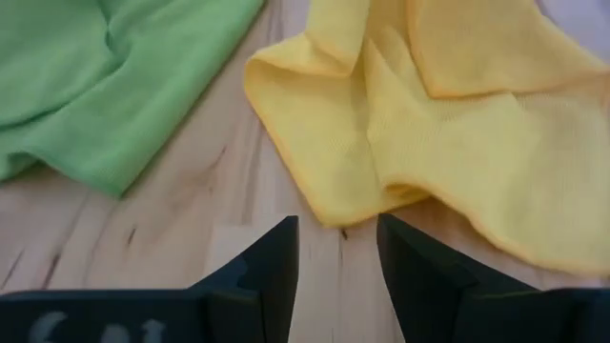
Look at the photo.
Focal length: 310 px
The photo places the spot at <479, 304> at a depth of 5 cm.
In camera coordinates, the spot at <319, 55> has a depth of 20 cm.
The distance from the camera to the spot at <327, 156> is 19 cm.
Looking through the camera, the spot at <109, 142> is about 18 cm away.
